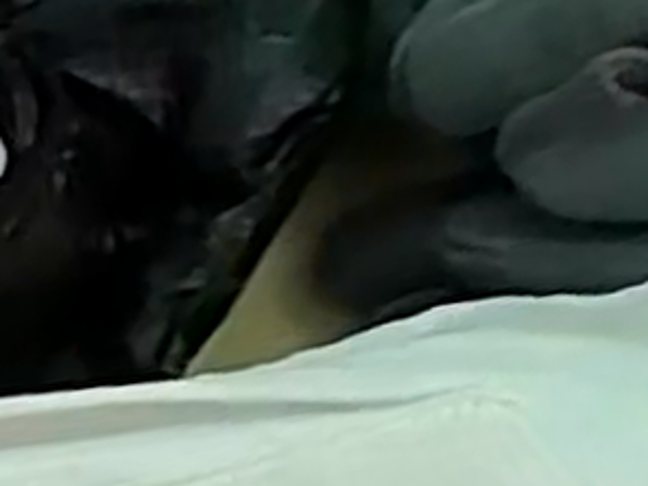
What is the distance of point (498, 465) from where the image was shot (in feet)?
1.240

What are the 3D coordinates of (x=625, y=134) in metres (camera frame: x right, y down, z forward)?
(0.131, -0.047, 0.709)

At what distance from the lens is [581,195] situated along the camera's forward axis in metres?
0.728

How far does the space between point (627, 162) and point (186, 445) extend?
37.6 cm

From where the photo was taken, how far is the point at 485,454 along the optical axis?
37.9 centimetres

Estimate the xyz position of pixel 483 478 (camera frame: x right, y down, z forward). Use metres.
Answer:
(0.036, 0.054, 0.377)

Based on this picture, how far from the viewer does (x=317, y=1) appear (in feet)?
2.501

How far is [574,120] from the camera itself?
0.711 m

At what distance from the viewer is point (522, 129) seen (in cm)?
72.3

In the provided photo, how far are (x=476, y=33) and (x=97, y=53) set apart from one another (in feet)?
0.575

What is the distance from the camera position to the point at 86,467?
0.389 metres

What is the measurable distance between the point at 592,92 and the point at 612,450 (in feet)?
1.125

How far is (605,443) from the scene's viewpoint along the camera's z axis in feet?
1.260

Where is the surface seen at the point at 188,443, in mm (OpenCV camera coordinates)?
(-32, 47, 390)

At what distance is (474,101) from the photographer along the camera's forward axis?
2.562ft
